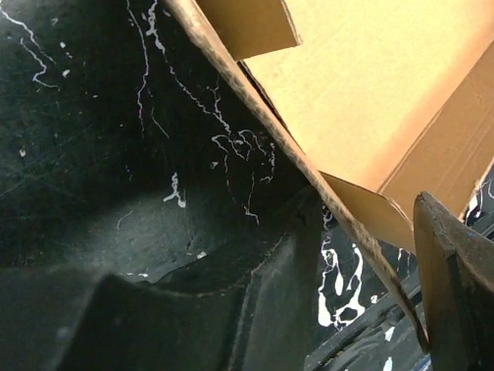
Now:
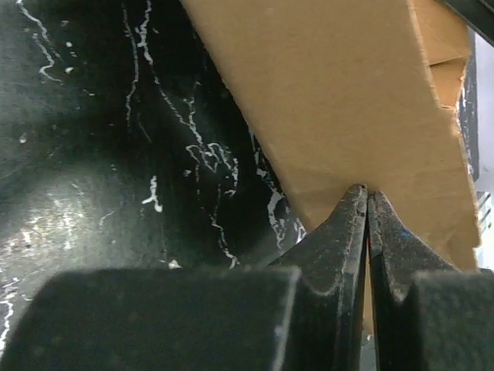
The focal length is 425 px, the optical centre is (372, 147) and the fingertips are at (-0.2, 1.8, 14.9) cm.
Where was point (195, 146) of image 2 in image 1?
[223, 136]
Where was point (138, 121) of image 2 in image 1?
[152, 117]
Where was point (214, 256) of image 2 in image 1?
[245, 244]
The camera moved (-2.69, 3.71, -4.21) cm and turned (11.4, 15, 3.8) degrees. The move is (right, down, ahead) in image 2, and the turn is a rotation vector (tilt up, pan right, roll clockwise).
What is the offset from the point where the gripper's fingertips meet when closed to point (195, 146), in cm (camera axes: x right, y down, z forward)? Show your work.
In image 1: (223, 136)
Lens distortion: small
Without the rotation = (223, 136) rotated by (-11.4, -15, -3.8) degrees = (80, 242)
Shift in x = 80 - 195 = -115 px
Pixels from centre = 80 - 372 = -292 px
Depth = (focal length × move right - pixels from centre × move ahead) / shift = (425 × (-2.69) - (-292) × (-4.21)) / (-115) = (-1143.25 - 1229.32) / (-115) = -2372.57 / (-115) = 20.6 cm
Right of the camera = (x - centre x) × depth / focal length = (195 - 372) × 20.6 / 425 = -8.6 cm
Down from the camera = (y - centre y) × depth / focal length = (146 - 147) × 20.6 / 425 = 0.0 cm
Offset = (right, down, depth) - fingertips = (-8.6, 0.0, 20.6) - (-0.2, 1.8, 14.9) = (-8.4, -1.8, 5.7) cm
Would closing now pinch that exact spot? no
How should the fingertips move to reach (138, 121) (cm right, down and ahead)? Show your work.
In image 1: (152, 117)
Lens distortion: small
Without the rotation = (152, 117) rotated by (-11.4, -15, -3.8) degrees = (-18, 227)
Shift in x = -18 - 138 = -156 px
Pixels from centre = -18 - 372 = -390 px
Depth = (focal length × move right - pixels from centre × move ahead) / shift = (425 × (-2.69) - (-390) × (-4.21)) / (-156) = (-1143.25 - 1641.9) / (-156) = -2785.15 / (-156) = 17.9 cm
Right of the camera = (x - centre x) × depth / focal length = (138 - 372) × 17.9 / 425 = -9.9 cm
Down from the camera = (y - centre y) × depth / focal length = (121 - 147) × 17.9 / 425 = -1.1 cm
Offset = (right, down, depth) - fingertips = (-9.9, -1.1, 17.9) - (-0.2, 1.8, 14.9) = (-9.7, -2.9, 3.0) cm
Would closing now pinch that exact spot? no
